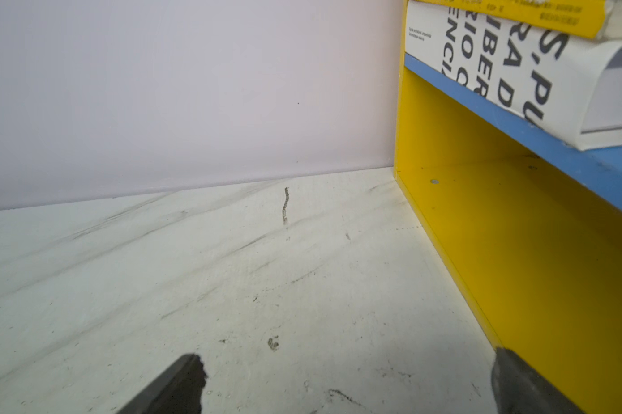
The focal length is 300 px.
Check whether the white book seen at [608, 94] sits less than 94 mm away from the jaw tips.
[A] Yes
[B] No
[B] No
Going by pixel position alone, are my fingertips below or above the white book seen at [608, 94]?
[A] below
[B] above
[A] below
